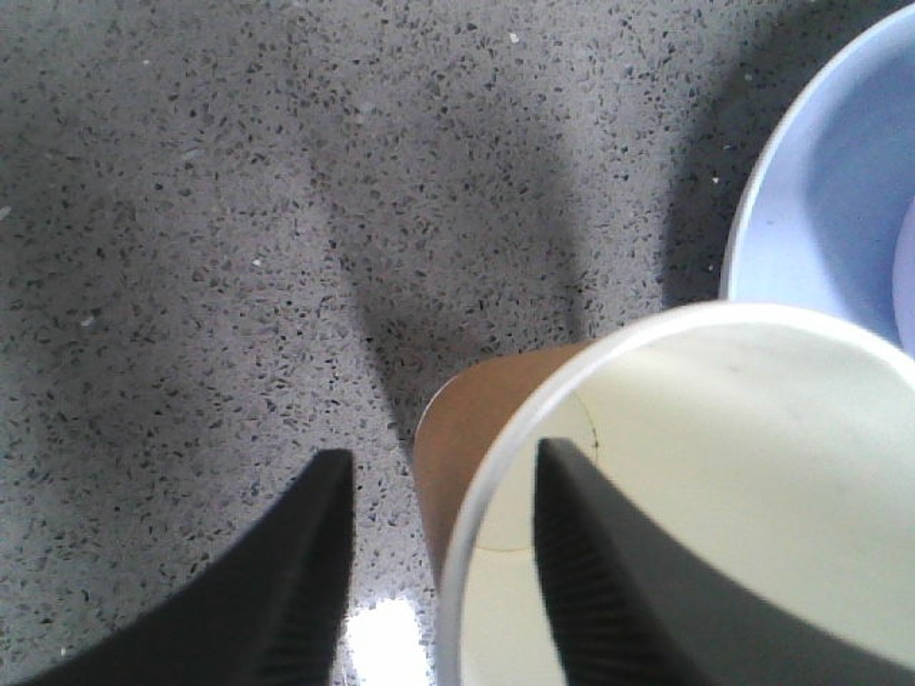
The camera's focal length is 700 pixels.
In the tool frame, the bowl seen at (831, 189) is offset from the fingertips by 13 centimetres right, 2 centimetres up and 14 centimetres forward.
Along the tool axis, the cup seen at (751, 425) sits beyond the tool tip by 2 centimetres.
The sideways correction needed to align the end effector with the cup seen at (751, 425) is 6 centimetres right.
